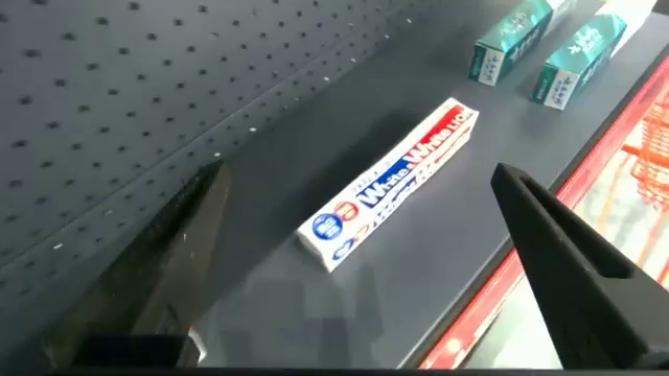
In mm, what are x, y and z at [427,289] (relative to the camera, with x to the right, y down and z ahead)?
(78, 83, 291)

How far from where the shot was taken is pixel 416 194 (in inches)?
13.71

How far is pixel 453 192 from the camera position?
0.348 metres

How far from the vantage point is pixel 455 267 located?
0.994ft

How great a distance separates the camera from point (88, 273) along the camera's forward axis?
0.333 meters

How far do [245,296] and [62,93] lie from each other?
0.213 meters

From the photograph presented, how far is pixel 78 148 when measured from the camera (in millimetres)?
283

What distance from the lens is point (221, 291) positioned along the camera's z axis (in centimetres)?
30.8

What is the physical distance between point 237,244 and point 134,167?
0.124 metres

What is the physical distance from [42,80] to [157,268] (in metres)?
0.250

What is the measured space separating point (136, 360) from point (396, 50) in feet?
1.637

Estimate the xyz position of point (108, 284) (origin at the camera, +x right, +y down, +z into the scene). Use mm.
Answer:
(-51, 21, 76)

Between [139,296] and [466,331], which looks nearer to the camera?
[139,296]

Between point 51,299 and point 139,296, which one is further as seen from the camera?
point 51,299

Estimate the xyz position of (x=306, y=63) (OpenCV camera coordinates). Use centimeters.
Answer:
(-3.4, -15.4, 40.8)

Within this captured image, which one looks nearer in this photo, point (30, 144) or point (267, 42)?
point (30, 144)

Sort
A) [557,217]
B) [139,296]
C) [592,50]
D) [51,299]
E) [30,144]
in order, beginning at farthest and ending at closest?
[592,50] → [51,299] → [30,144] → [557,217] → [139,296]

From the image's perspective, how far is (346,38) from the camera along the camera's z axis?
0.435 metres

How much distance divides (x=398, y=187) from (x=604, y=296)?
24.1cm

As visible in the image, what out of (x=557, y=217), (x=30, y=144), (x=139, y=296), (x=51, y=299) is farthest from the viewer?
(x=51, y=299)

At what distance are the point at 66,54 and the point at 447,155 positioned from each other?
13.28 inches

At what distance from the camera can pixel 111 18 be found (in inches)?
9.80

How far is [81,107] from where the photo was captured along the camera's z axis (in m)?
0.266
